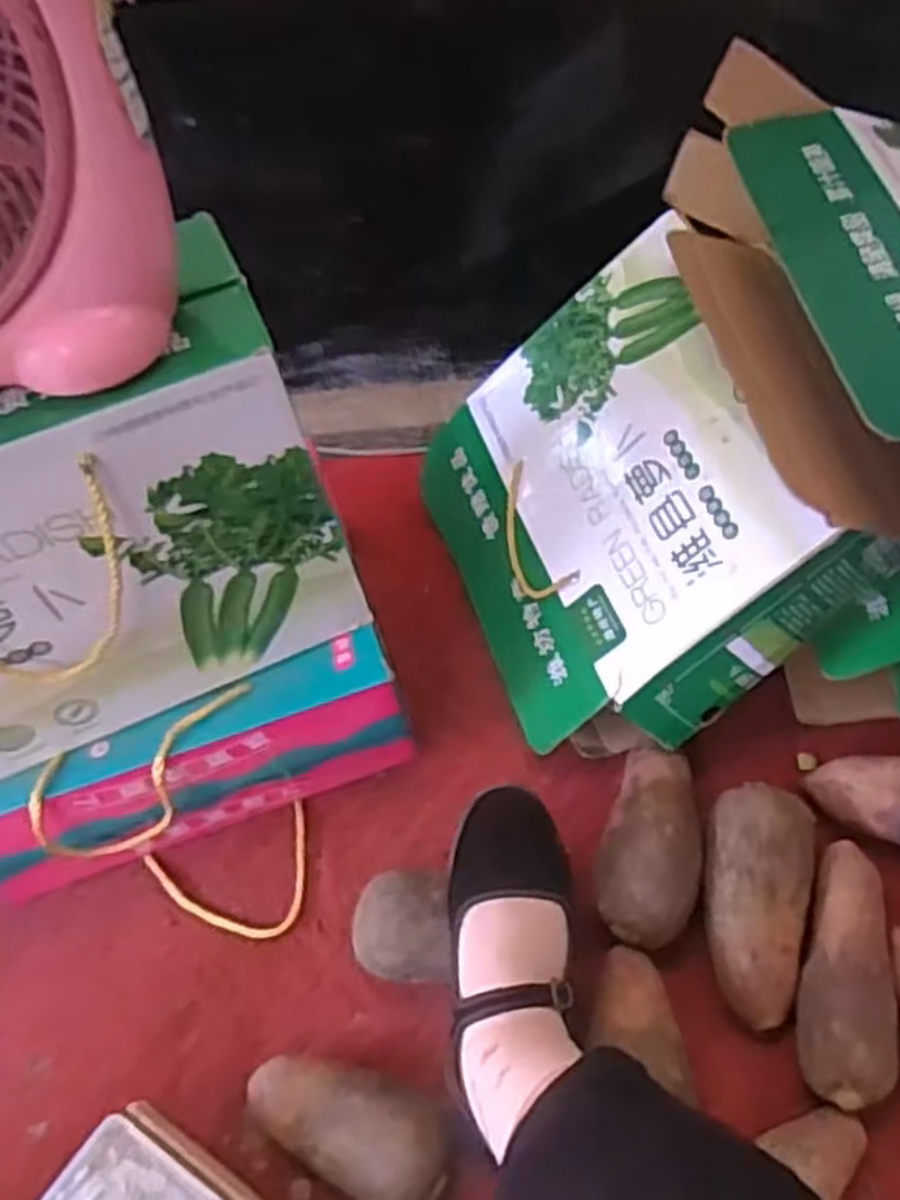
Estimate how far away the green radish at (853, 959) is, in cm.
68.8
